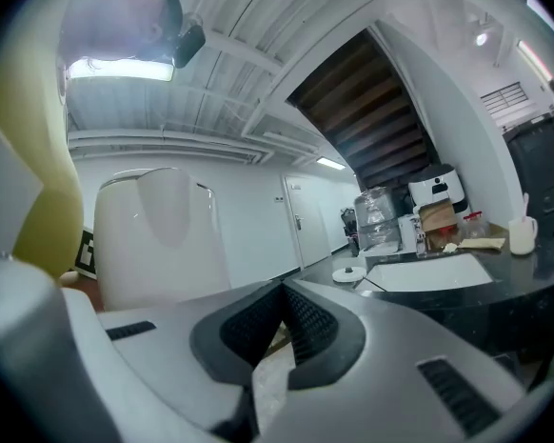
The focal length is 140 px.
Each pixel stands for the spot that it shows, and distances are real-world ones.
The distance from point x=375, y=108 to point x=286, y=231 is 8.5 ft.
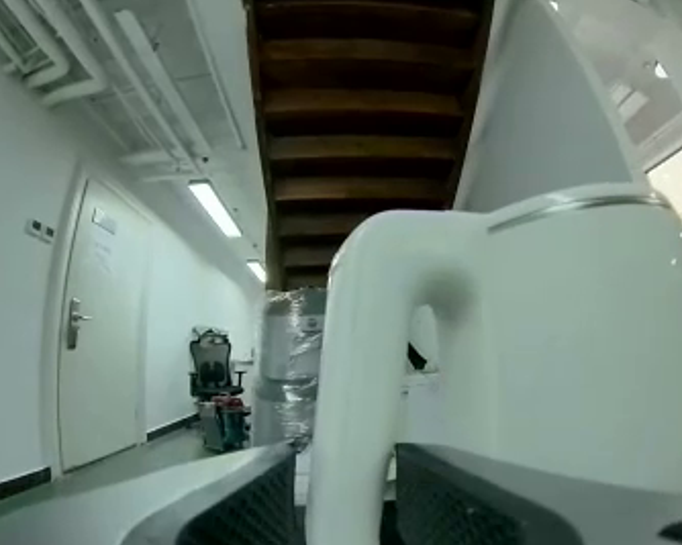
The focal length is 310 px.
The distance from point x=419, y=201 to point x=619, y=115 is 4.5 ft.
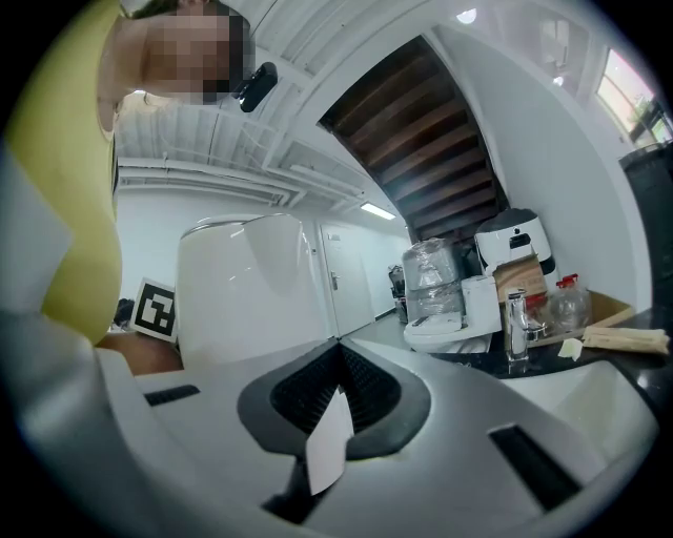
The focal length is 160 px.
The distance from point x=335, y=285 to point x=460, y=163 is 8.3 ft.
